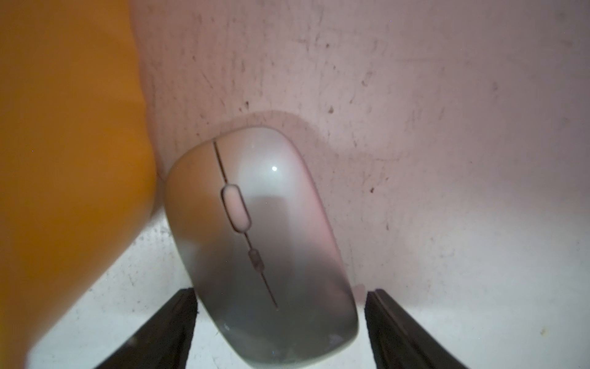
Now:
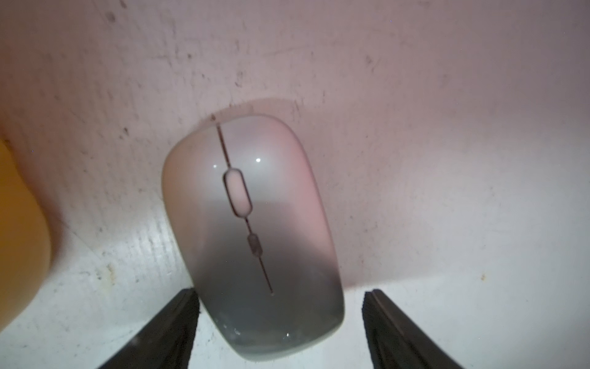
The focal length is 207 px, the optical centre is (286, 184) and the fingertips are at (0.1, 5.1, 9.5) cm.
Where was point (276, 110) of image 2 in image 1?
[392, 116]
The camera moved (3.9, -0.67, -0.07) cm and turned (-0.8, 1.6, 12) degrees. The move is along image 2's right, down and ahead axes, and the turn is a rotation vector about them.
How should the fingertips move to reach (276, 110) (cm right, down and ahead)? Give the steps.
In image 1: (392, 116)
Lens distortion: small
With the camera's turn undone = (392, 116) rotated by (0.8, -1.6, -12) degrees = (369, 94)
Shift in x = 369 - 276 = 93 px
Pixels from centre = 369 - 286 = 83 px
Depth = (focal length · move right - pixels from centre · move ahead) / shift = (207 · 3.9 - 83 · (-0.07)) / 93 = (807.3 - (-5.81)) / 93 = 813.11 / 93 = 8.7 cm
Right of the camera ≈ -0.4 cm
Down from the camera ≈ -2.9 cm
From the fingertips = (right, down, depth) - fingertips = (-0.4, -2.9, 8.7) - (0.1, 5.1, 9.5) = (-0.5, -8.0, -0.8) cm
Between the fingers? no
